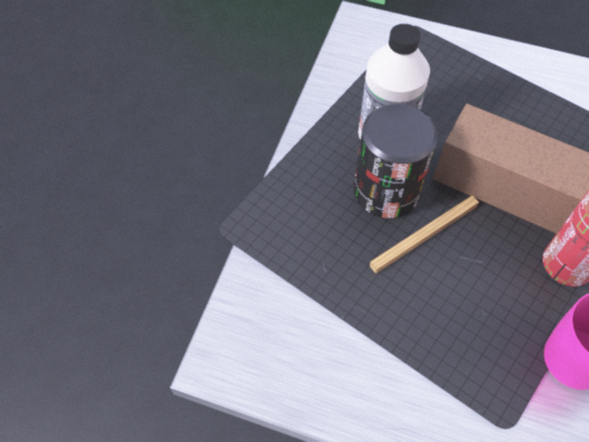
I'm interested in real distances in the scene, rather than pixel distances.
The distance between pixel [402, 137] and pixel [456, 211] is 12.4 cm.
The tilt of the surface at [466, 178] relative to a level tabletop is 90°.
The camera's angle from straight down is 31°.
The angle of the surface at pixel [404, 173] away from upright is 0°.
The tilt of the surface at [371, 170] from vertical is 0°.
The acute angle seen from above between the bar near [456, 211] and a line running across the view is 35°.
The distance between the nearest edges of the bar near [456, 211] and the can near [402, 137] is 2.5 cm.
